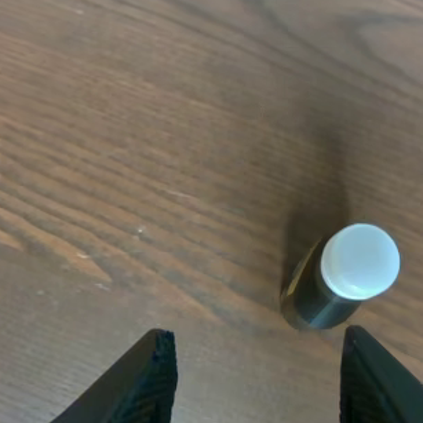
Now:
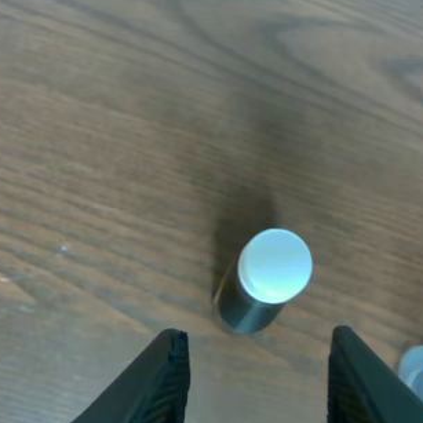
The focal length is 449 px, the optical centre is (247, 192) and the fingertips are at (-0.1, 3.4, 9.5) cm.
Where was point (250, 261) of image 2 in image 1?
[335, 254]
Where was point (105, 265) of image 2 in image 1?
[178, 250]
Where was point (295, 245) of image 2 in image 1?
[383, 242]
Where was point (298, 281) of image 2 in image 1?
[384, 279]
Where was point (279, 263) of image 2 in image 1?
[364, 259]
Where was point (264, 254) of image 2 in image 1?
[349, 249]
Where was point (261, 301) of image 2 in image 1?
[341, 296]
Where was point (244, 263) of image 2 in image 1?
[329, 256]
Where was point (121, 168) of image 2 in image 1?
[198, 157]
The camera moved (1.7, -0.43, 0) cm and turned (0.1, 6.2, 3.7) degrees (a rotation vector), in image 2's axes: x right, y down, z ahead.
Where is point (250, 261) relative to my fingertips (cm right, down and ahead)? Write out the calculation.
Same point in image 1: (335, 254)
Lens distortion: small
With the camera's turn undone = (335, 254) rotated by (-0.1, -6.2, -3.7) degrees = (289, 250)
Parallax in x = 289 - 250 = 39 px
Pixels from centre = 289 - 247 = 42 px
Depth = (focal length * move right - pixels from centre * move ahead) / parallax = (449 * 1.7 - 42 * 0) / 39 = (763.3 - 0) / 39 = 763.3 / 39 = 19.6 cm
Right of the camera = (x - centre x) * depth / focal length = (250 - 247) * 19.6 / 449 = 0.1 cm
Down from the camera = (y - centre y) * depth / focal length = (261 - 192) * 19.6 / 449 = 3.0 cm
From the fingertips = (right, down, depth) - fingertips = (0.1, 3.0, 19.6) - (-0.1, 3.4, 9.5) = (0.2, -0.4, 10.1) cm
Between the fingers? no
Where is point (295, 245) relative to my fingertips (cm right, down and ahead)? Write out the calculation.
Same point in image 1: (383, 242)
Lens distortion: small
With the camera's turn undone = (383, 242) rotated by (-0.1, -6.2, -3.7) degrees = (334, 234)
Parallax in x = 334 - 295 = 39 px
Pixels from centre = 334 - 247 = 87 px
Depth = (focal length * move right - pixels from centre * move ahead) / parallax = (449 * 1.7 - 87 * 0) / 39 = (763.3 - 0) / 39 = 763.3 / 39 = 19.6 cm
Right of the camera = (x - centre x) * depth / focal length = (295 - 247) * 19.6 / 449 = 2.1 cm
Down from the camera = (y - centre y) * depth / focal length = (245 - 192) * 19.6 / 449 = 2.3 cm
From the fingertips = (right, down, depth) - fingertips = (2.1, 2.3, 19.6) - (-0.1, 3.4, 9.5) = (2.2, -1.1, 10.1) cm
Between the fingers? no
